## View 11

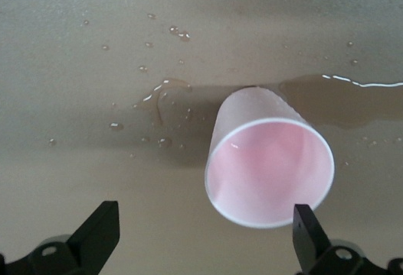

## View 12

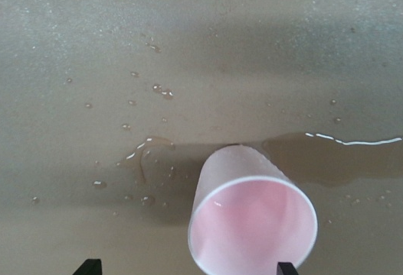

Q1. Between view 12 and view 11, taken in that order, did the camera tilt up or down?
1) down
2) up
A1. 1

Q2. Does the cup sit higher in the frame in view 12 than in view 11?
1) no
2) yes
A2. 1

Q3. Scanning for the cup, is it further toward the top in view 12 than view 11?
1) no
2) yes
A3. 1

